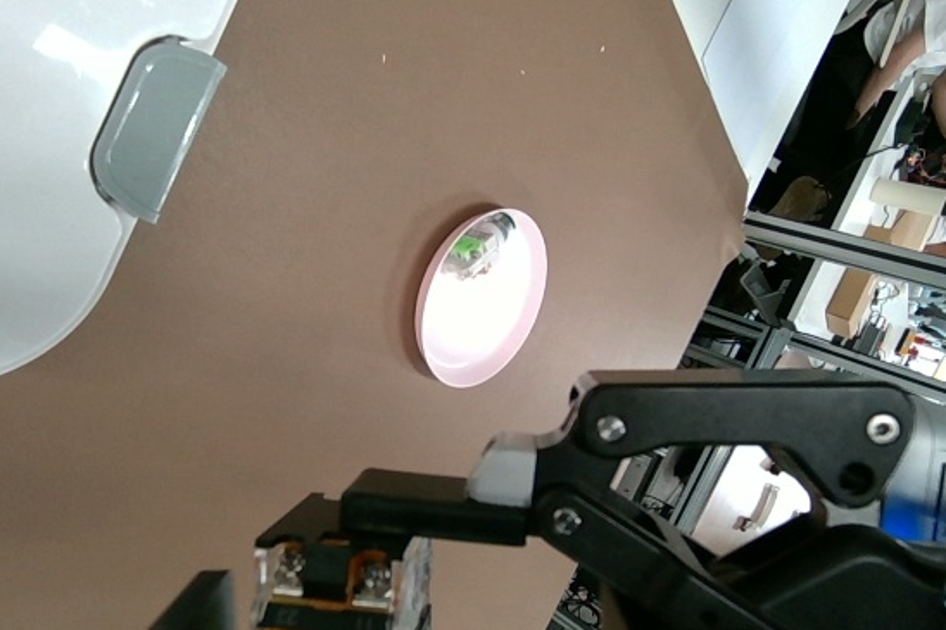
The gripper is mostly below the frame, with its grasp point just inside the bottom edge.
What's the straight-line gap from fingertip to the switch at (342, 622)?
(A) 0.164 m (B) 0.079 m (C) 0.340 m (D) 0.038 m
Answer: D
